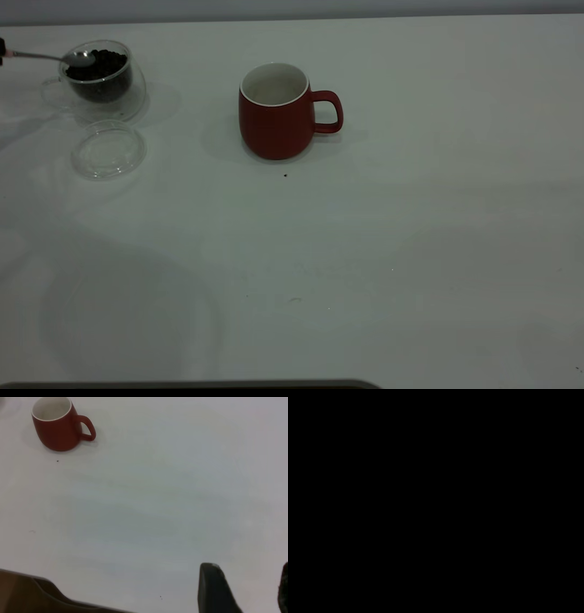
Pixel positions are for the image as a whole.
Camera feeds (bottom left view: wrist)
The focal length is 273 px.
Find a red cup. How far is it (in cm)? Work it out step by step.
Pixel: (56, 424)
Edges: (36, 431), (77, 414)
Size in pixels = sqrt((77 - 36)^2 + (431 - 414)^2) = 44 px
Physical size: about 9.0 cm
Distance from the camera = focal length * physical size / size in pixels = 273 * 9.0 / 44 = 55.8 cm
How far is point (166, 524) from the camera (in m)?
0.506
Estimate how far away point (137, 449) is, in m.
0.595
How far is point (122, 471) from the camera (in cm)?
56.7
